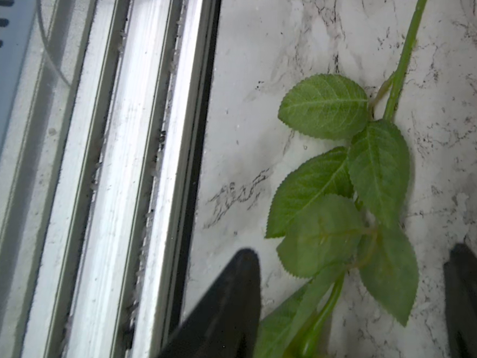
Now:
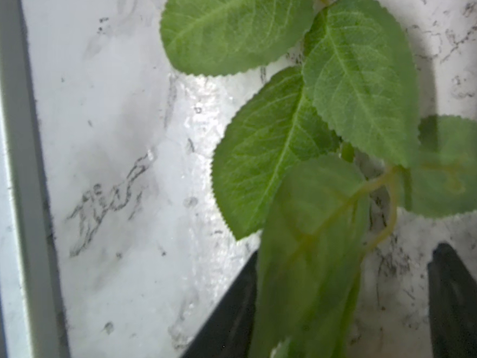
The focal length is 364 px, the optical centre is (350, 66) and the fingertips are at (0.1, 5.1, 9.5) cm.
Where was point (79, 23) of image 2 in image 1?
[246, 80]
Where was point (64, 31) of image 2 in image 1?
[235, 83]
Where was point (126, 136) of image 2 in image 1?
[258, 155]
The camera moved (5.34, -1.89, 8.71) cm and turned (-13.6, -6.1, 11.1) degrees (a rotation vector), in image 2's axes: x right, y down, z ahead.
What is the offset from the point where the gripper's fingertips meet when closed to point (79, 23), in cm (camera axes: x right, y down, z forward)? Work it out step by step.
Same point in image 1: (246, 80)
Lens distortion: small
Without the rotation = (246, 80) rotated by (13.6, 6.1, -11.1) degrees = (282, 10)
Disparity in x = 282 − 79 = 203 px
Pixels from centre = 282 − 350 = -68 px
Depth = (focal length × move right − pixels from centre × move ahead) / disparity = (364 × 5.34 − (-68) × 8.71) / 203 = (1943.76 − (-592.28)) / 203 = 2536.04 / 203 = 12.5 cm
Right of the camera = (x − centre x) × depth / focal length = (79 − 350) × 12.5 / 364 = -9.3 cm
Down from the camera = (y − centre y) × depth / focal length = (23 − 66) × 12.5 / 364 = -1.5 cm
From the fingertips = (right, down, depth) − fingertips = (-9.3, -1.5, 12.5) − (0.1, 5.1, 9.5) = (-9.4, -6.6, 3.0) cm
Between the fingers? no
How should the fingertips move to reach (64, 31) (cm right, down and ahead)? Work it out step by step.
Same point in image 1: (235, 83)
Lens distortion: small
Without the rotation = (235, 83) rotated by (13.6, 6.1, -11.1) degrees = (272, 15)
Disparity in x = 272 − 64 = 208 px
Pixels from centre = 272 − 350 = -78 px
Depth = (focal length × move right − pixels from centre × move ahead) / disparity = (364 × 5.34 − (-78) × 8.71) / 208 = (1943.76 − (-679.38)) / 208 = 2623.14 / 208 = 12.6 cm
Right of the camera = (x − centre x) × depth / focal length = (64 − 350) × 12.6 / 364 = -9.9 cm
Down from the camera = (y − centre y) × depth / focal length = (31 − 66) × 12.6 / 364 = -1.2 cm
From the fingertips = (right, down, depth) − fingertips = (-9.9, -1.2, 12.6) − (0.1, 5.1, 9.5) = (-10.0, -6.3, 3.1) cm
Between the fingers? no
